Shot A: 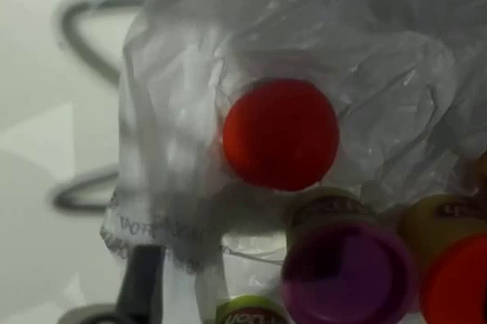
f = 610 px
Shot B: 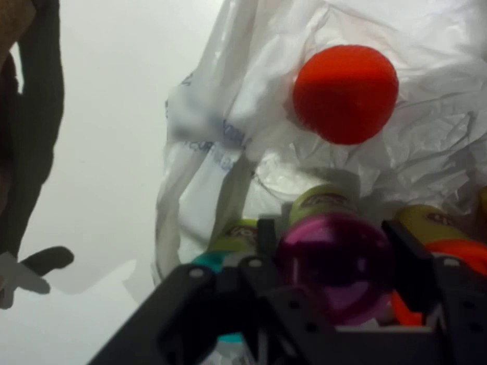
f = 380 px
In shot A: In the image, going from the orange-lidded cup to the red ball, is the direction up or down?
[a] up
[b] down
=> [a] up
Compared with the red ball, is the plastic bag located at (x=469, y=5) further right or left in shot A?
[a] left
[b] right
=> [b] right
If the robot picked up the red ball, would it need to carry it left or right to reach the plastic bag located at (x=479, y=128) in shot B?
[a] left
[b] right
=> [b] right
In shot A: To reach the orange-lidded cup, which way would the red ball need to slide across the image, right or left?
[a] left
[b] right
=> [b] right
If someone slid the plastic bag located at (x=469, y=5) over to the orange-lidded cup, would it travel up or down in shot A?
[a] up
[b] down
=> [b] down
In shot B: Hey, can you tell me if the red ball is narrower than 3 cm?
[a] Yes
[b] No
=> [b] No
